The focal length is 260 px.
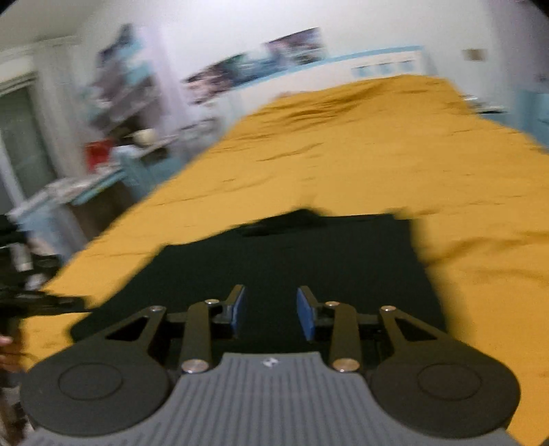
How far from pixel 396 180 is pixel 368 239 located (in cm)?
25.5

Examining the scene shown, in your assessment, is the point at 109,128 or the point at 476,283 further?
the point at 109,128

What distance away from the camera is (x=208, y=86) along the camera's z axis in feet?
6.849

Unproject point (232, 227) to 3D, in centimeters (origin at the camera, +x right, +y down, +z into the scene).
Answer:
(-9.3, -1.5, 56.4)

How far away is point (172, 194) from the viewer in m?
1.044

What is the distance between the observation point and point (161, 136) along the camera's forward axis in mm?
2321

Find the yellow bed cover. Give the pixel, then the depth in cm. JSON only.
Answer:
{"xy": [395, 148], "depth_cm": 72.1}

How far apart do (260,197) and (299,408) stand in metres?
0.673

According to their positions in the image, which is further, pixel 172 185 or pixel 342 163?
pixel 172 185

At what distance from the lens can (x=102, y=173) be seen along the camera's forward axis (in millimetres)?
2206

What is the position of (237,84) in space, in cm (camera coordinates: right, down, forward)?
(-33.5, -132.9, 200.2)

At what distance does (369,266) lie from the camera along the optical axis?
1.005ft

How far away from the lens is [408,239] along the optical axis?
331mm

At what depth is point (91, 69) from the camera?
2106 mm

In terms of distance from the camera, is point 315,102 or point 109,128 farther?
point 109,128

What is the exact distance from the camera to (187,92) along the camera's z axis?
2175mm

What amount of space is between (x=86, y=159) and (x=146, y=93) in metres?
1.201

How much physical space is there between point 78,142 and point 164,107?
4.639 feet
